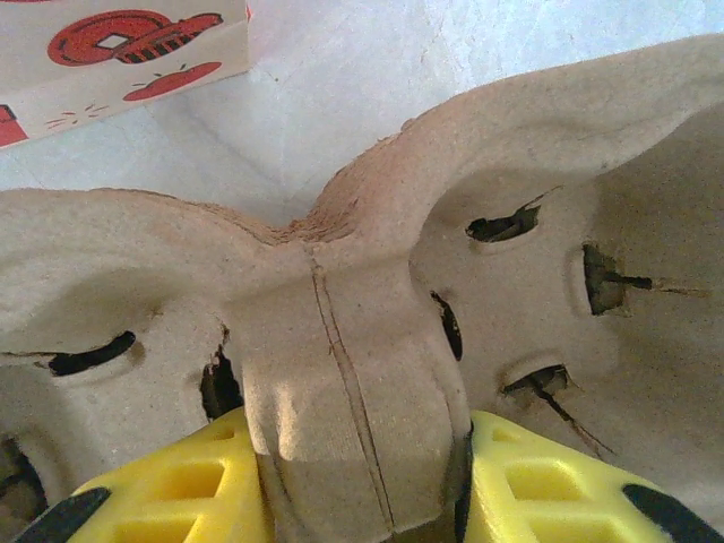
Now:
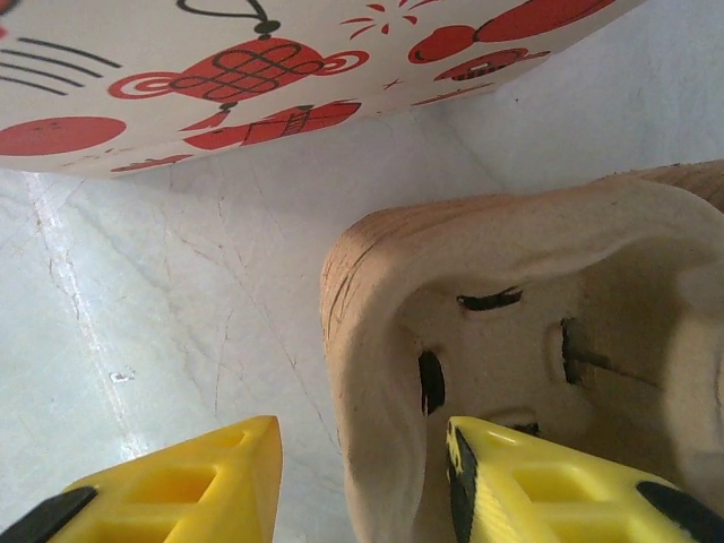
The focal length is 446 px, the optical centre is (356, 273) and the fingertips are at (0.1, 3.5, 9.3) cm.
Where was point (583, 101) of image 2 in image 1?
[357, 73]
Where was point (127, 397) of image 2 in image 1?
out of view
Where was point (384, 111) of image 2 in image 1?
[84, 111]
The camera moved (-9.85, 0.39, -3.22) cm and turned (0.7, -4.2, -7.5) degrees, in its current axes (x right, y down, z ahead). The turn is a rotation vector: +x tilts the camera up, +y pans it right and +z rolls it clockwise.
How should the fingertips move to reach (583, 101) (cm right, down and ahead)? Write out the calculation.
In image 1: (357, 73)
Lens distortion: small
Corrected for the turn = (357, 73) rotated by (-0.7, 4.2, 7.5) degrees = (415, 82)
Parallax in x = 415 - 583 = -168 px
Pixels from centre = 415 - 356 = 59 px
Depth = (focal length * move right - pixels from centre * move ahead) / parallax = (446 * (-9.85) - 59 * (-3.22)) / (-168) = (-4393.1 - (-189.98)) / (-168) = -4203.12 / (-168) = 25.0 cm
Right of the camera = (x - centre x) * depth / focal length = (583 - 356) * 25.0 / 446 = 12.7 cm
Down from the camera = (y - centre y) * depth / focal length = (101 - 273) * 25.0 / 446 = -9.6 cm
From the fingertips = (right, down, depth) - fingertips = (12.7, -9.6, 25.0) - (0.1, 3.5, 9.3) = (12.6, -13.1, 15.7) cm
Between the fingers? no
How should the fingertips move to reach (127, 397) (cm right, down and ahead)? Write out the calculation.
In image 1: out of view, so can't triangulate
Depth by eye ≈ 23.8 cm
Right of the camera ≈ -12.4 cm
Down from the camera ≈ 6.7 cm
From the fingertips = (right, down, depth) - fingertips = (-12.4, 6.7, 23.8) - (0.1, 3.5, 9.3) = (-12.5, 3.2, 14.5) cm
Between the fingers? no
